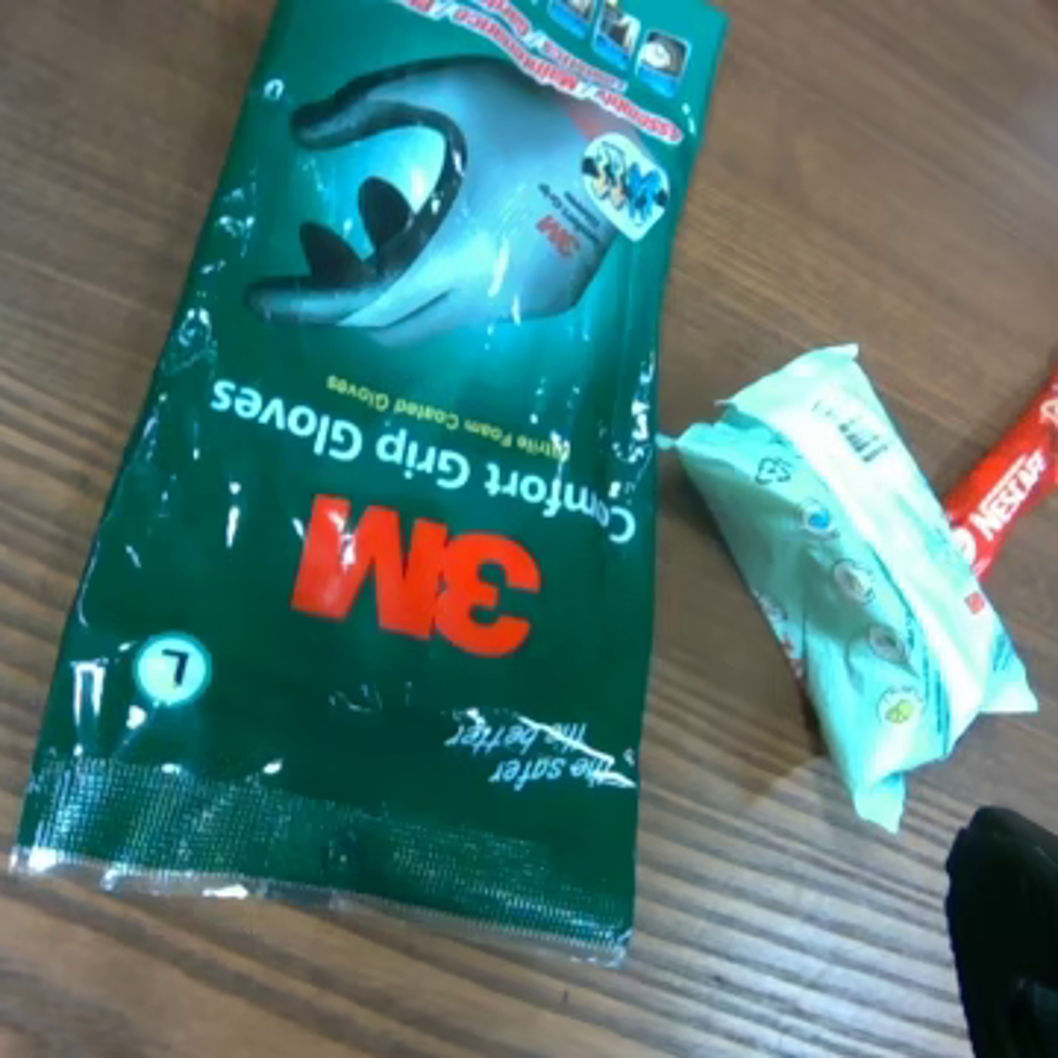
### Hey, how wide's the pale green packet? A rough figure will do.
5 centimetres

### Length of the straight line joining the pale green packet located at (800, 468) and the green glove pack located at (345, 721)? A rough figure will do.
14 centimetres

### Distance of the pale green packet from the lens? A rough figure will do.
26 centimetres

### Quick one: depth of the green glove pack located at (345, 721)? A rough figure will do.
21 centimetres

